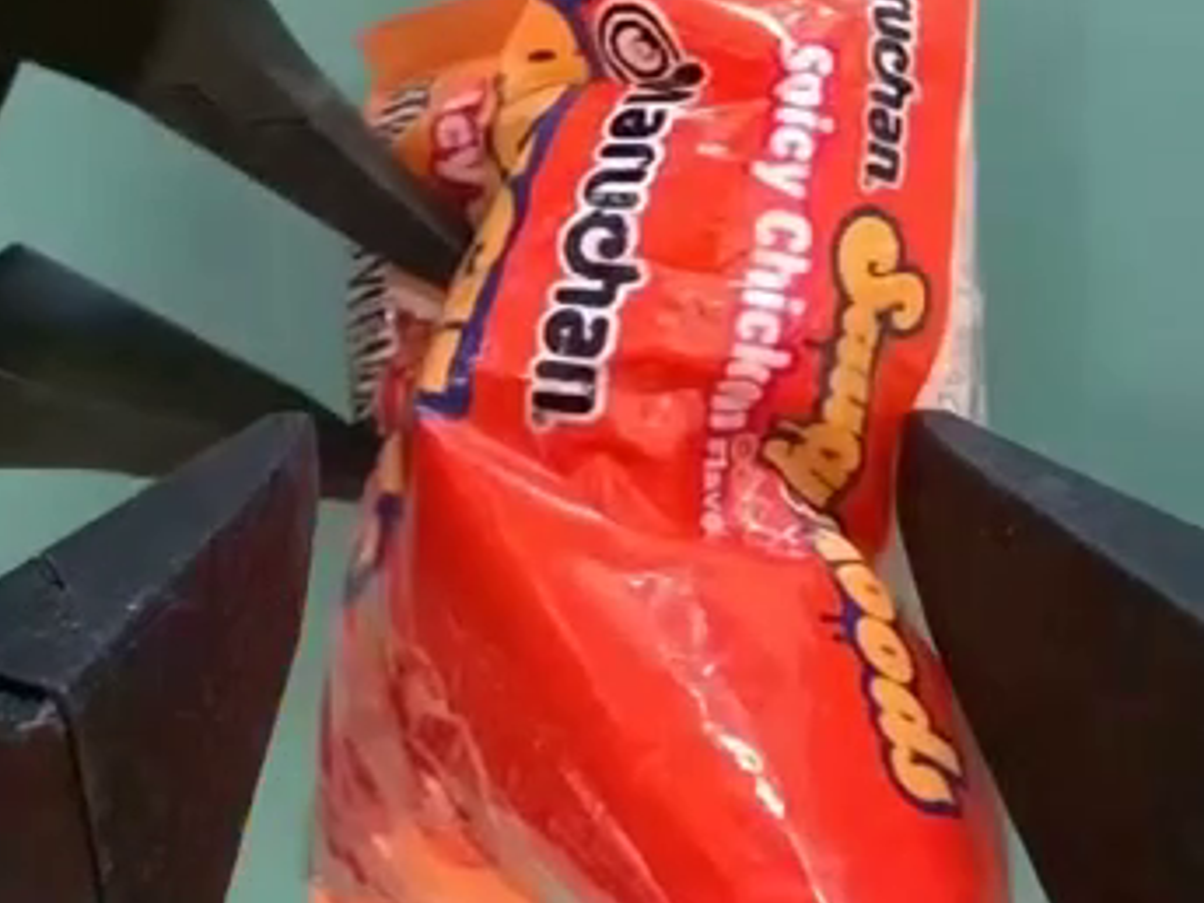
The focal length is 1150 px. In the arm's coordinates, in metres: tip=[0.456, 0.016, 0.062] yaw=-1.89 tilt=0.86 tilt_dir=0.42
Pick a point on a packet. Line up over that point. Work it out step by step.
Packet: pixel (645, 722)
Where the gripper would land: (639, 482)
Error right in the picture ≈ 0.007 m
Error up in the picture ≈ -0.021 m
Picture right, in the arm's axes = (cos(yaw), sin(yaw)) = (cos(-1.89), sin(-1.89)) = (-0.314, -0.949)
Picture up, in the arm's axes = (-sin(yaw), cos(yaw)) = (0.949, -0.314)
Move = error right × picture right + error up × picture up = 0.007 × (-0.314, -0.949) + (-0.021) × (0.949, -0.314) = (-0.022, 0.000) m
Target = tip + move = (0.456, 0.016) + (-0.022, 0.000) = (0.434, 0.016) m
Distance to move = √((-0.022)² + 0.000²) = 0.022 m
Lined up before moving (within 0.02 m)? 0.022 ≥ 0.02, so no
